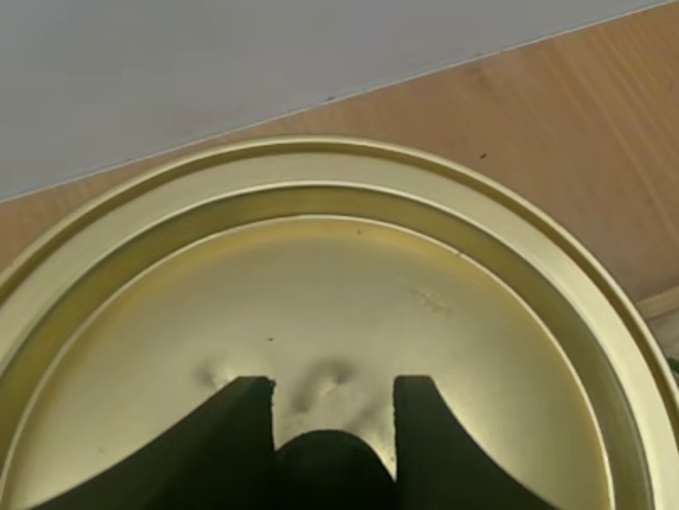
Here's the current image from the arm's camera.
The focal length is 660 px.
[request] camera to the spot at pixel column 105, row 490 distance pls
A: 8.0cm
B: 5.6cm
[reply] A
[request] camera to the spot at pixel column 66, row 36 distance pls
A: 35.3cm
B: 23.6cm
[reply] B
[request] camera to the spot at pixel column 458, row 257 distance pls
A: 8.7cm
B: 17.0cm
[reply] B
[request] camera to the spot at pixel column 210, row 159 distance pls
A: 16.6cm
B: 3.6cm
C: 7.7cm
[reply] A
